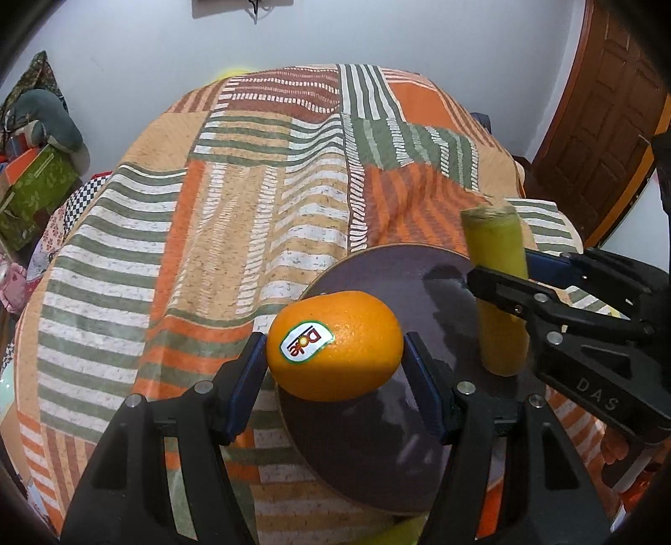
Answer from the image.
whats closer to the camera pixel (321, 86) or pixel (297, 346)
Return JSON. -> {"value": "pixel (297, 346)"}
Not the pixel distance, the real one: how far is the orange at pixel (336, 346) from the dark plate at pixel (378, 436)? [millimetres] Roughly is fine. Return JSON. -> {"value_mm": 86}
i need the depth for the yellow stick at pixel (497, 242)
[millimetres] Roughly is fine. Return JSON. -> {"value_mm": 116}
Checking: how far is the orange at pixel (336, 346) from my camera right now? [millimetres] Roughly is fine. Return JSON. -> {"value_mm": 89}
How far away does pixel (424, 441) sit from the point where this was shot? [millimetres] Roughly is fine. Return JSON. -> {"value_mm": 129}
